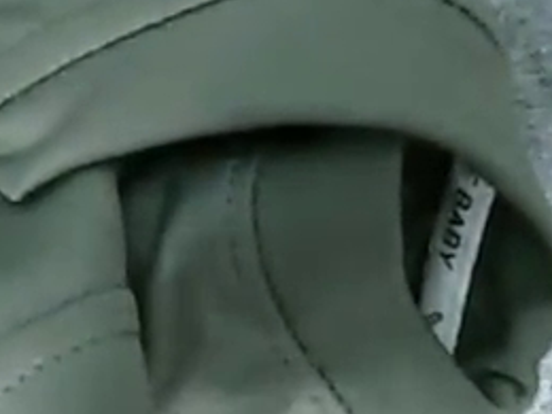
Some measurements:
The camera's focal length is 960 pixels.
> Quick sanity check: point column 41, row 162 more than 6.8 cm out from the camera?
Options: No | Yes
Yes
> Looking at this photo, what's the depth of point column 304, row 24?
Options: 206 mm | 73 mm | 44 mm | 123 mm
123 mm
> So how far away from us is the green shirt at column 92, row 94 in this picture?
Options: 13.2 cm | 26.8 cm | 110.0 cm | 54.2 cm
13.2 cm
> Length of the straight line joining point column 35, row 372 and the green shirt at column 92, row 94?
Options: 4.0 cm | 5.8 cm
4.0 cm
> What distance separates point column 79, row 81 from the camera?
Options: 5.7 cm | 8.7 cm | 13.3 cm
13.3 cm
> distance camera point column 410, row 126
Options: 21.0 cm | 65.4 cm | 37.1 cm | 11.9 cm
11.9 cm
